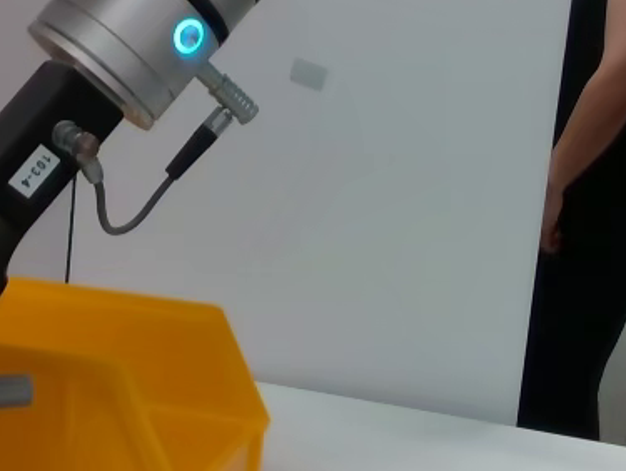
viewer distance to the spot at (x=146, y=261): 0.885 meters.
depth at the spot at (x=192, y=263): 0.877 meters.
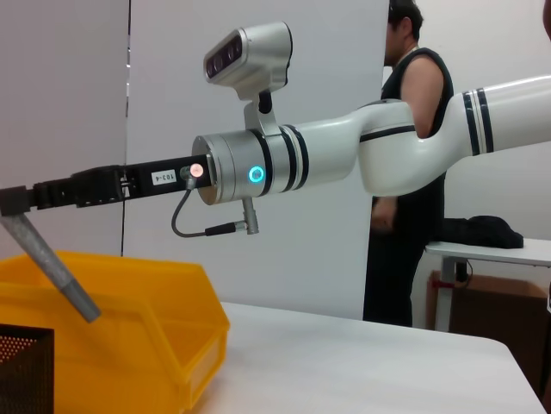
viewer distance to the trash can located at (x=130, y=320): 0.417 meters.
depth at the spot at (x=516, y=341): 2.360 meters.
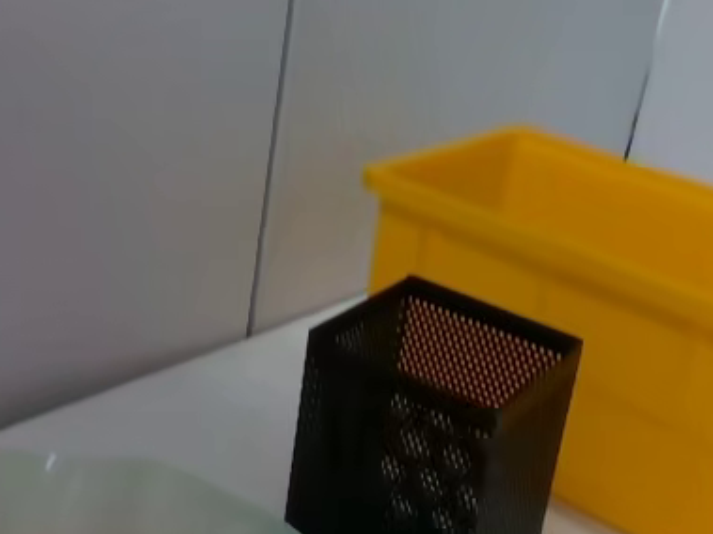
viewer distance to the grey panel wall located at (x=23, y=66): 0.440 meters.
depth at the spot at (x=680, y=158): 0.874 meters.
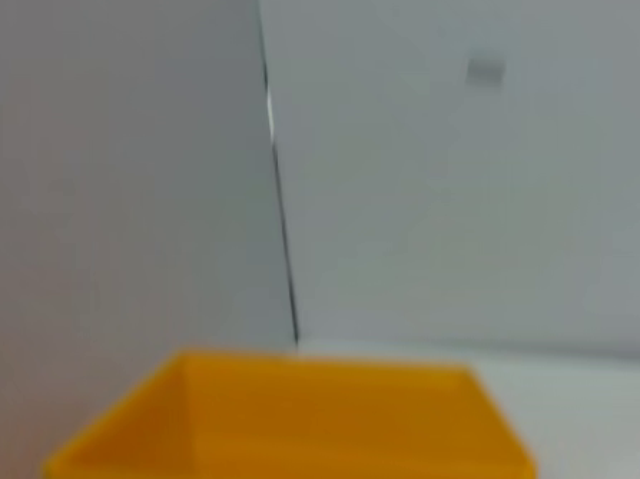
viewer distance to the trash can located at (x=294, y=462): 0.528 meters.
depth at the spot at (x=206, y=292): 0.693 meters.
